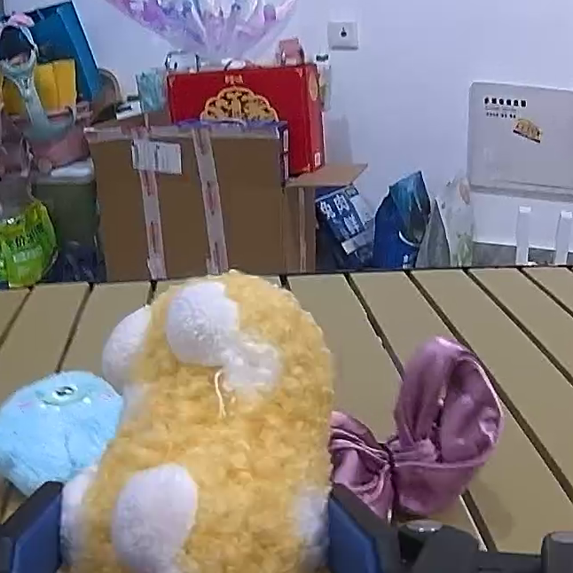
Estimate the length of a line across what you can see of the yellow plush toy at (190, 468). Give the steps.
True size ≈ 4.9 cm
Edge pixels: (100, 459), (329, 484)
Size in pixels = √((329 − 100)² + (484 − 459)²) = 230 px
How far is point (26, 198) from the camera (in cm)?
208.8
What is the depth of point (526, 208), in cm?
179.2
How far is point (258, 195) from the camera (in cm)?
155.4
